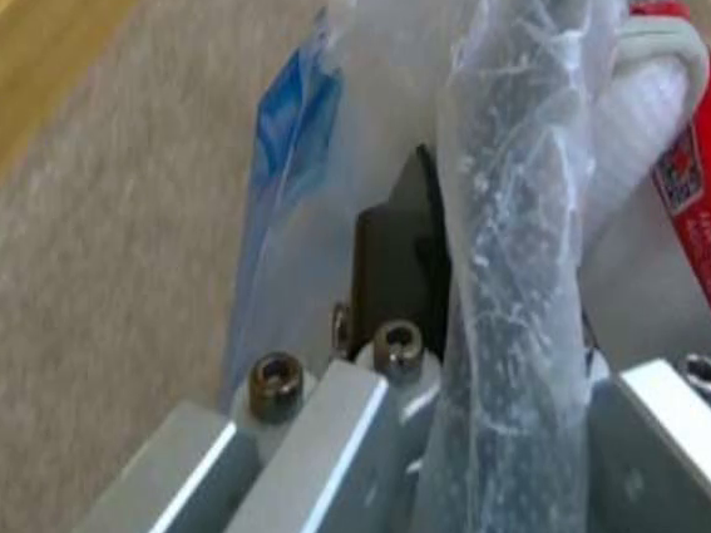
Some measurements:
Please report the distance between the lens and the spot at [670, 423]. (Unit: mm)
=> Approximately 80 millimeters.
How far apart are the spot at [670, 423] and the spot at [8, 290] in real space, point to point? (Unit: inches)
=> I'd say 16.5 inches.
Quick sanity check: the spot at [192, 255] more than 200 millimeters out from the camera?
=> Yes.
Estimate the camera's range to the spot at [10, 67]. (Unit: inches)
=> Somewhere near 15.6 inches.
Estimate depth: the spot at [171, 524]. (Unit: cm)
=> Approximately 7.6 centimeters.
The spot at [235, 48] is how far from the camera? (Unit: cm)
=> About 49.5 centimeters from the camera.
